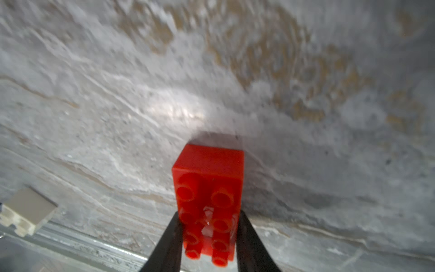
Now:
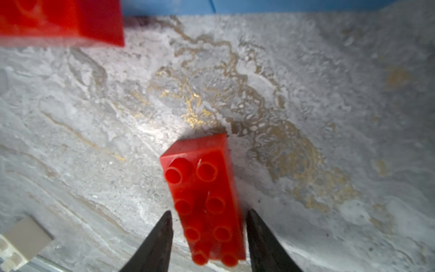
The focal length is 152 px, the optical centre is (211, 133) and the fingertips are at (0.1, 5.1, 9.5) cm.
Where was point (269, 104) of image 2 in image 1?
out of view
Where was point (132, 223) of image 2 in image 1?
[113, 178]
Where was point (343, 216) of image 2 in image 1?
[346, 121]
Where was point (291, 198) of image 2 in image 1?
[273, 110]
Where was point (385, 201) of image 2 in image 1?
[411, 84]
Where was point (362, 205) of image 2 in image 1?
[373, 98]
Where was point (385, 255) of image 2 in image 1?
[409, 167]
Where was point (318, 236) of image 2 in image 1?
[315, 157]
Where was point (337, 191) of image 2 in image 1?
[335, 85]
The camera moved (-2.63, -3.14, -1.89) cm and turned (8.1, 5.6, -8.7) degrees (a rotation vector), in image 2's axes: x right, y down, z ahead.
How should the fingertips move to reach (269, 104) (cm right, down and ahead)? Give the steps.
Same point in image 1: out of view, so can't triangulate
Estimated depth: about 7.7 cm
Right of the camera: about 3.0 cm
Down from the camera: about -1.3 cm
Offset = (right, down, depth) - fingertips = (3.0, -1.3, 7.7) - (0.1, 5.1, 9.5) = (2.9, -6.4, -1.8) cm
Between the fingers? no
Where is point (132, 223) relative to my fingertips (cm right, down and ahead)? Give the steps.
Same point in image 1: (113, 178)
Lens distortion: small
Corrected for the turn = (113, 178) rotated by (-8.1, -5.6, 8.7) degrees = (76, 188)
Parallax in x = 76 - 132 = -56 px
Pixels from centre = 76 - 211 = -135 px
Depth = (focal length * move right - pixels from centre * move ahead) / parallax = (152 * (-2.63) - (-135) * (-1.89)) / (-56) = (-399.76 - 255.15) / (-56) = -654.91 / (-56) = 11.7 cm
Right of the camera: about -6.0 cm
Down from the camera: about 6.4 cm
Offset = (right, down, depth) - fingertips = (-6.0, 6.4, 11.7) - (0.1, 5.1, 9.5) = (-6.1, 1.3, 2.2) cm
Between the fingers? no
